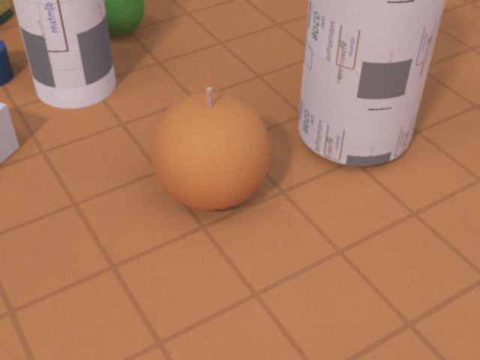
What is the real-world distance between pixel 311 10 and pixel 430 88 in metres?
0.134

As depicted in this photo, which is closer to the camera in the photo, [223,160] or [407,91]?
[223,160]

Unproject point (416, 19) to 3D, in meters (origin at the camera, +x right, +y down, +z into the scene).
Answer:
(0.081, -0.073, 0.291)

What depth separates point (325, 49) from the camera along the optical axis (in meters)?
0.313

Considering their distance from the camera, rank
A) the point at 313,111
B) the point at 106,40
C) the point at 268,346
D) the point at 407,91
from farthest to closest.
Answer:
the point at 106,40 > the point at 313,111 > the point at 407,91 > the point at 268,346

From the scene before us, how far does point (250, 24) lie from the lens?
47.1cm

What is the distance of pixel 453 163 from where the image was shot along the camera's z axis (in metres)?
0.360

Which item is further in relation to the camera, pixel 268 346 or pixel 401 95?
pixel 401 95

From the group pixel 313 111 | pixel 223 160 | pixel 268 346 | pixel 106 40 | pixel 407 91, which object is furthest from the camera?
pixel 106 40

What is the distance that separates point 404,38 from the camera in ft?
0.972

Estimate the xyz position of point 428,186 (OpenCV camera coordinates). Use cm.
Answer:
(10.2, 0.3, 34.6)

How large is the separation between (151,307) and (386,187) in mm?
143

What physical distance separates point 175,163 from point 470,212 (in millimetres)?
156

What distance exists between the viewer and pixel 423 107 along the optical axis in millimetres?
398

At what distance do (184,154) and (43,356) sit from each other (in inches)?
4.20

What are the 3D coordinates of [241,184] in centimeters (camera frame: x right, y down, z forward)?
(0.1, 0.2, 30.3)

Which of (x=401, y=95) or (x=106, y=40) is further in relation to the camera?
(x=106, y=40)

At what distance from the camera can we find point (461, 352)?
0.891 ft

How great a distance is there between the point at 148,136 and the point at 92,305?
4.77 inches

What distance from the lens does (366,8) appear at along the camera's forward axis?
0.286m

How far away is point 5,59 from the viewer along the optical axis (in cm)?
40.5

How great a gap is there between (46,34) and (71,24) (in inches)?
0.61

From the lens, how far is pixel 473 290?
0.295 meters
